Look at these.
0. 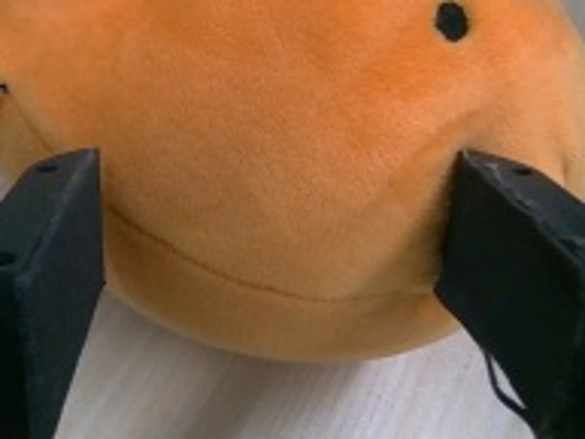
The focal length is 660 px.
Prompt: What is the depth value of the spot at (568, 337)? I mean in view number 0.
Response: ~76 millimeters

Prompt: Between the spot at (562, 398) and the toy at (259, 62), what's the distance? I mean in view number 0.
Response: ~67 millimeters

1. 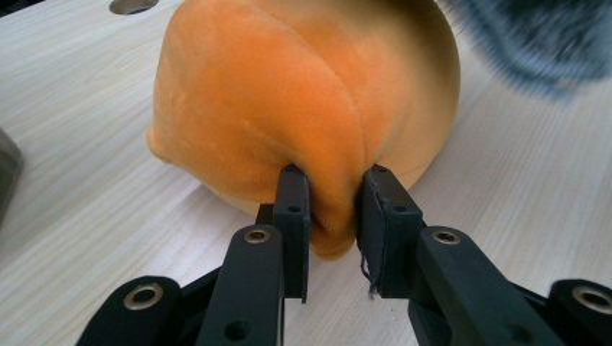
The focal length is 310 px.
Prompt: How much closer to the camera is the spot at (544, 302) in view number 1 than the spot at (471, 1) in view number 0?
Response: 36 millimeters

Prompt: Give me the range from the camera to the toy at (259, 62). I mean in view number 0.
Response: ~111 millimeters

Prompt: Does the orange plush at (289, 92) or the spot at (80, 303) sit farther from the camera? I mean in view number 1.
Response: the spot at (80, 303)

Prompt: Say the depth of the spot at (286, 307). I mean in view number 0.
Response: ~102 millimeters

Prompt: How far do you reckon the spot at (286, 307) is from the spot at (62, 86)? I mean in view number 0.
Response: ~48 millimeters

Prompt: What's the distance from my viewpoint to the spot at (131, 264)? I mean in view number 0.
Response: ~108 millimeters

